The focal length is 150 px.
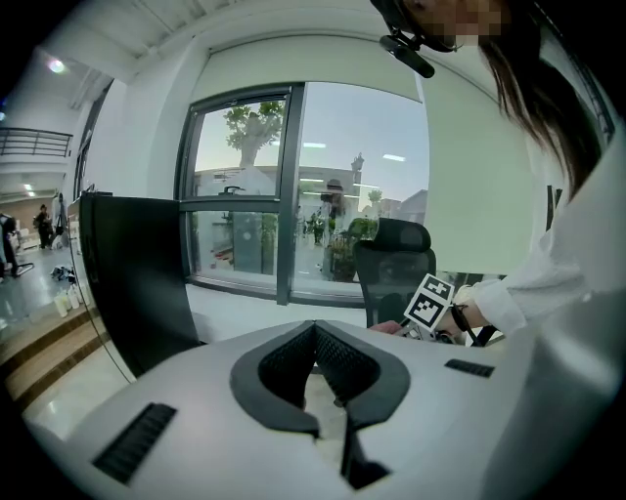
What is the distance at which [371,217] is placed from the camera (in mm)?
898

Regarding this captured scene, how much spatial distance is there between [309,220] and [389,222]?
0.484m

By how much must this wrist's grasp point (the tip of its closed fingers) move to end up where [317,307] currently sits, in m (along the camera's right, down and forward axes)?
(0.024, 0.367, 0.910)

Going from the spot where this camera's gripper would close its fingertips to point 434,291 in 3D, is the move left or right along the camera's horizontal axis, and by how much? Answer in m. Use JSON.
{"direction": "right", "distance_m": 0.220}

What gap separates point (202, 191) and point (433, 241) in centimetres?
170.4

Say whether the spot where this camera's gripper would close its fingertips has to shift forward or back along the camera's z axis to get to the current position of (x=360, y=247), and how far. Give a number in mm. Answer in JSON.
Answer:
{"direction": "forward", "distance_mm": 610}

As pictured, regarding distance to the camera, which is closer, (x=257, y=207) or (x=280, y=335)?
(x=280, y=335)

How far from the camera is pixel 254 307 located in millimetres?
941

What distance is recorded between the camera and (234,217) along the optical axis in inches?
39.68

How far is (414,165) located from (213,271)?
172.9 cm

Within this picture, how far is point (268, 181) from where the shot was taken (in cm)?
89.0

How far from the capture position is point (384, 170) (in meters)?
0.811

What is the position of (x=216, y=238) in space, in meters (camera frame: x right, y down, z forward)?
(-0.774, -0.083, 1.064)

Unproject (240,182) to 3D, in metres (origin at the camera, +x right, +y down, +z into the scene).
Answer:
(-0.502, -0.464, 0.909)

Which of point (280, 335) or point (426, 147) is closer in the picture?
point (280, 335)

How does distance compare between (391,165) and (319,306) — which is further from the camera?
(319,306)

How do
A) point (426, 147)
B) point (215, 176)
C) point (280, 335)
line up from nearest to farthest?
point (280, 335)
point (426, 147)
point (215, 176)

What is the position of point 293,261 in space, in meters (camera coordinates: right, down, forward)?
(-0.132, 0.085, 1.013)

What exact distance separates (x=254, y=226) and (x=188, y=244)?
0.686m

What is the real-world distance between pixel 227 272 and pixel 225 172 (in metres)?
0.789

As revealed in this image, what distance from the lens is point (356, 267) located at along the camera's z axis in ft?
2.299

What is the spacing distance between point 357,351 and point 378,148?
1.064 m

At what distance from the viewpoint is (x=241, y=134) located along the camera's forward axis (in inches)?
32.67

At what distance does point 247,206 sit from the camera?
902 mm

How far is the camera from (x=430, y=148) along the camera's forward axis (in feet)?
2.298

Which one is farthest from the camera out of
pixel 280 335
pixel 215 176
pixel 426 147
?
pixel 215 176

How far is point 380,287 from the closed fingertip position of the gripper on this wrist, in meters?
0.647
